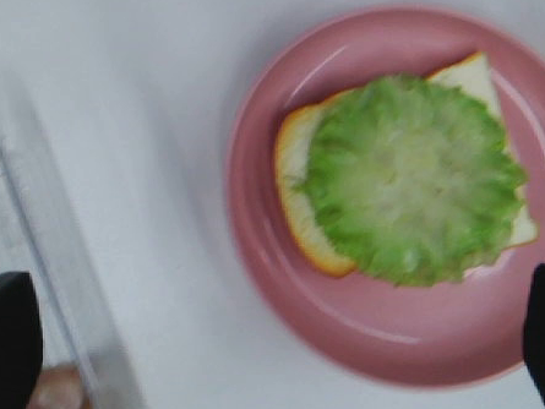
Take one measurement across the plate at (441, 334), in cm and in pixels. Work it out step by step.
Actual size ≈ 19.8 cm
Edge pixels: (299, 334), (527, 48)
Size in pixels = √((527 - 299)² + (334 - 48)²) = 366 px
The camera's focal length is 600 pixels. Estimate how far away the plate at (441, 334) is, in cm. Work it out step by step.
Depth = focal length · actual size / size in pixels = 600 · 19.8 / 366 = 32.5 cm
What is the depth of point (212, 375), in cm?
33.2
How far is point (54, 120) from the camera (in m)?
0.332
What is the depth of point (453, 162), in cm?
32.4
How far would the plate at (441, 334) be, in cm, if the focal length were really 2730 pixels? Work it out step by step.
Depth = focal length · actual size / size in pixels = 2730 · 19.8 / 366 = 147.7 cm
